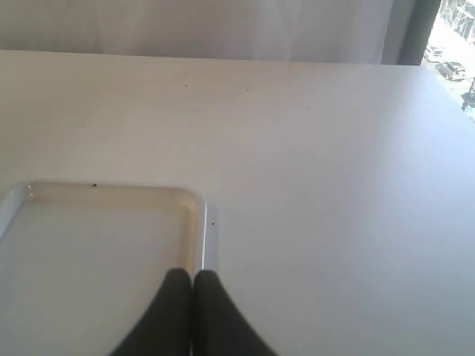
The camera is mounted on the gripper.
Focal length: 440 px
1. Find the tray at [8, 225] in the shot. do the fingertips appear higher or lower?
The fingertips are lower in the shot.
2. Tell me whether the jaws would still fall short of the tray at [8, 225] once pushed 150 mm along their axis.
Yep
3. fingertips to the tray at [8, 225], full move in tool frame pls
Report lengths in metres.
Go 0.154 m left, 0.085 m down and 0.256 m forward.
